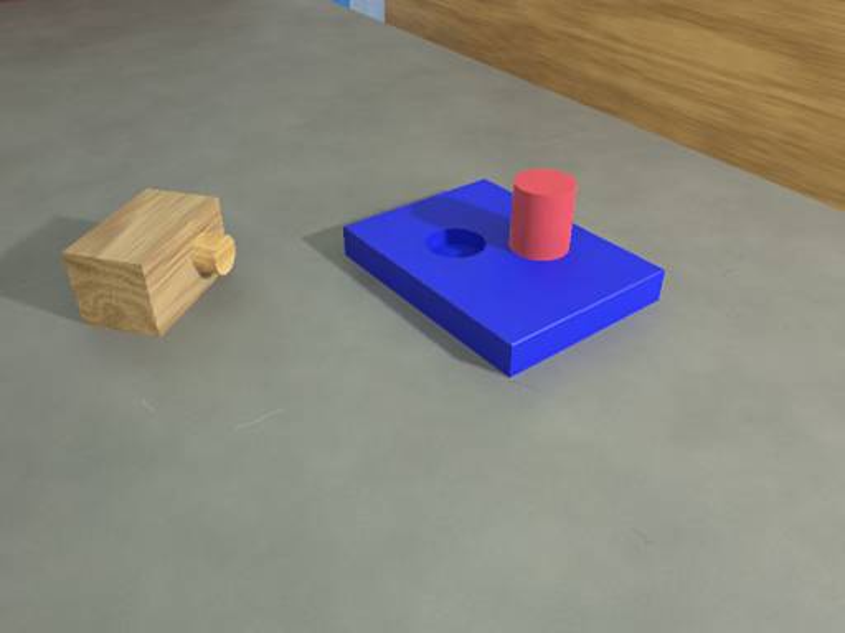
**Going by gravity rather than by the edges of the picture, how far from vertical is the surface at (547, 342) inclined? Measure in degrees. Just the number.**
0

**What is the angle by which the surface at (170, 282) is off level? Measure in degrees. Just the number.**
90

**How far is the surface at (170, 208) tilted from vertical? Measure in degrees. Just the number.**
90

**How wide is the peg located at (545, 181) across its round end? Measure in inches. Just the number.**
1

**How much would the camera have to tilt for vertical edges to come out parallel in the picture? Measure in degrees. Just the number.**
35

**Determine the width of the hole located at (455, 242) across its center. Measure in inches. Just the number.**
1

